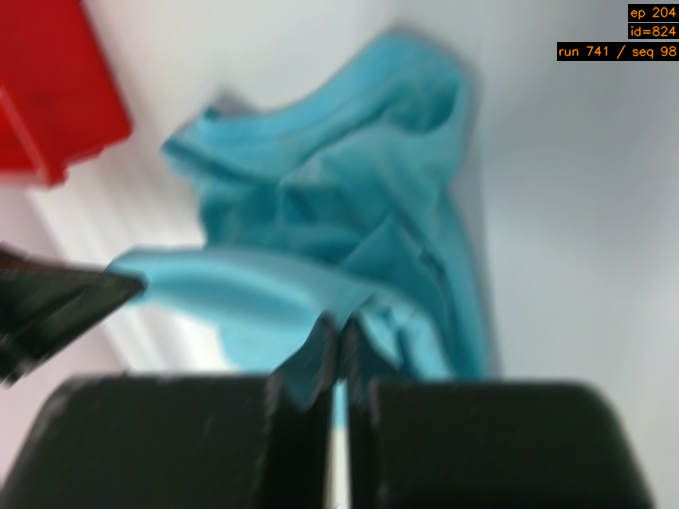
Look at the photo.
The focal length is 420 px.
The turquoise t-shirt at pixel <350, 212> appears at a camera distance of 22.4 cm.
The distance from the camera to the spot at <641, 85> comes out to 14.3 cm.
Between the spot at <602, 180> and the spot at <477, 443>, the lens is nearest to the spot at <477, 443>.
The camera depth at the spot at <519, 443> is 3.4 cm.
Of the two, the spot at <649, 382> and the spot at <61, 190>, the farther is the spot at <61, 190>.
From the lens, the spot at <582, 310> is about 19.4 cm away.
